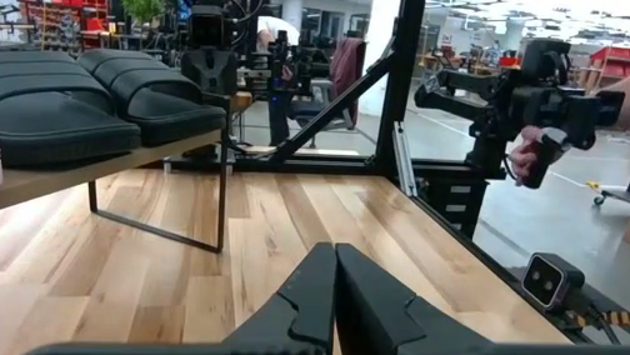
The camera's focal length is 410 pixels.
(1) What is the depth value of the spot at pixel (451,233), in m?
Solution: Around 0.594 m
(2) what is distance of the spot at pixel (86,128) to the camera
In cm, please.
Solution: Around 26.0 cm
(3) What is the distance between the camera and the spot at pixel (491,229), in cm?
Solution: Around 302.0 cm
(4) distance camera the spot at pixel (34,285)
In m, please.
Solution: Around 0.370 m
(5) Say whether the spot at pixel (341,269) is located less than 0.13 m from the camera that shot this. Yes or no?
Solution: Yes
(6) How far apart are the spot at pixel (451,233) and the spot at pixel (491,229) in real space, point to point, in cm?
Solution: Around 268.6 cm
